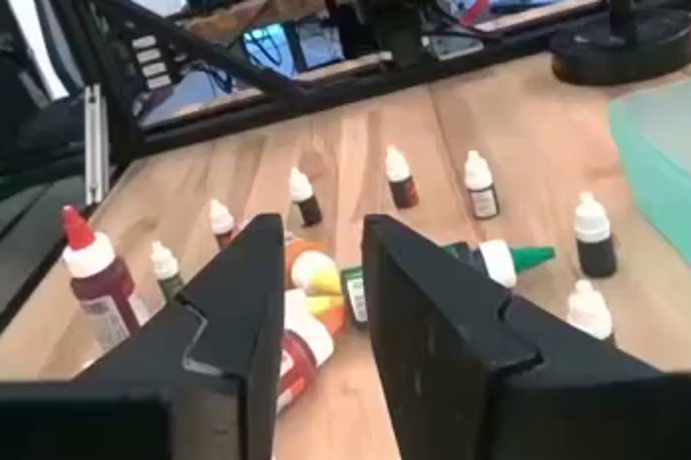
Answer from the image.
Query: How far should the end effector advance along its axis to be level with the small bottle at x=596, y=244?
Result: Around 21.3cm forward.
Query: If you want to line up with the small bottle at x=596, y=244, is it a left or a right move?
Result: From what I can see, right.
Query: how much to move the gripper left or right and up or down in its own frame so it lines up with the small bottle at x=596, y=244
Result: It's 16.3cm right and 12.0cm down in the gripper's frame.
